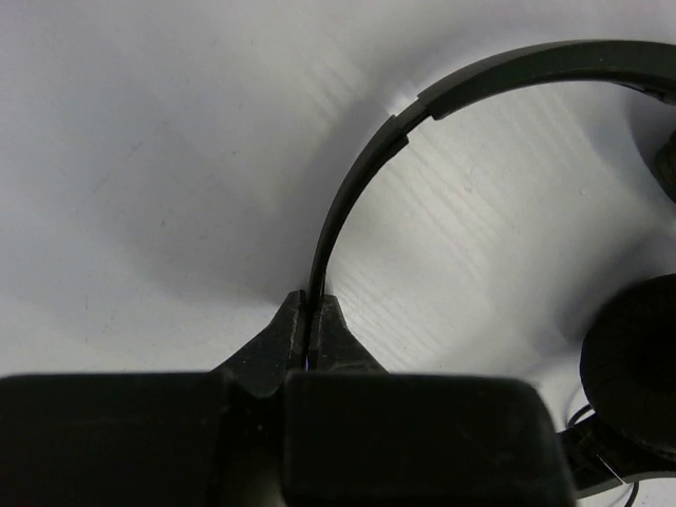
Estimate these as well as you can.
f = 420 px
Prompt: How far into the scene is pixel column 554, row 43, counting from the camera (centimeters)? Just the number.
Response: 11.4

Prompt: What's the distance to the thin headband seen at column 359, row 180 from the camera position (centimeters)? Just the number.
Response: 10.9

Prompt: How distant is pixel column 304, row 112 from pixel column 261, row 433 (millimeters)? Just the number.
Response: 95

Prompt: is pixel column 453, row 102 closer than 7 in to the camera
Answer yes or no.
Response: Yes.

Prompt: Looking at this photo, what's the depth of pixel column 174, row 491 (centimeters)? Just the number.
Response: 3.1

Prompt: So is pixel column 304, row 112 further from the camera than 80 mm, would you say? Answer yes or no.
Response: Yes.

